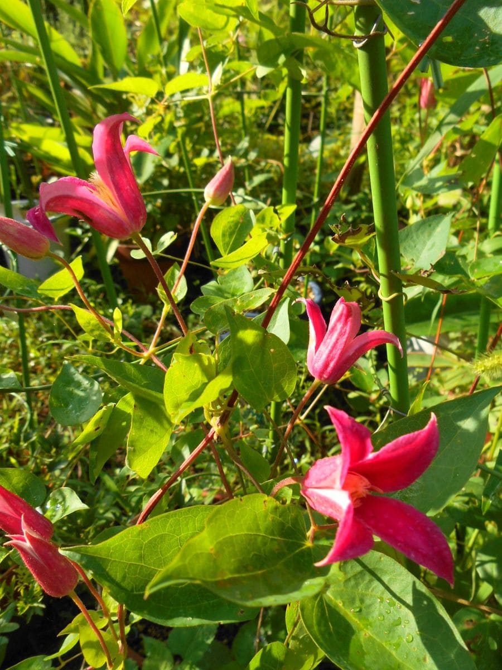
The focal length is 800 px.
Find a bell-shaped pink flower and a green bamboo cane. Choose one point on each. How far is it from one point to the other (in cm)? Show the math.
Bell-shaped pink flower: pixel (368, 508), depth ≈ 23.3 cm
Green bamboo cane: pixel (384, 197), depth ≈ 29.2 cm
Offset across the image ≈ 10.2 cm
Depth offset = 29.2 − 23.3 = 5.9 cm
Distance = √(offset across the image² + depth offset²) = √(10.2² + 5.9²) = 11.8 cm
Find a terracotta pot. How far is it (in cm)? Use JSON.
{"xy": [139, 271], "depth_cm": 83.1}
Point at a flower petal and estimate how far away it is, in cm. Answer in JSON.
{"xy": [117, 170], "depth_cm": 28.6}
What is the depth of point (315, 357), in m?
0.280
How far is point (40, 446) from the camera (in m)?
0.459
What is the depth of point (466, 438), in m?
0.272
